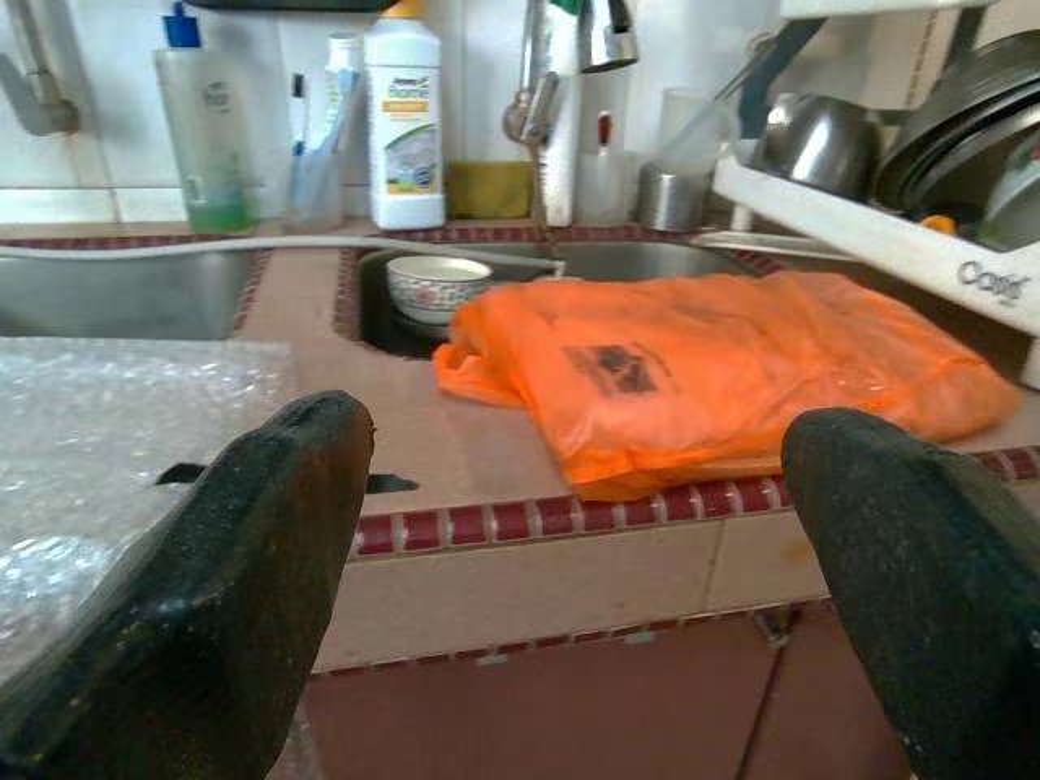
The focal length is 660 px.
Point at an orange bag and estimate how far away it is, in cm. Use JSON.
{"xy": [714, 382], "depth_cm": 31.3}
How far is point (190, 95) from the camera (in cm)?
62.7
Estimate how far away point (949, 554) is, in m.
0.065
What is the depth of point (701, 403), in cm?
30.3
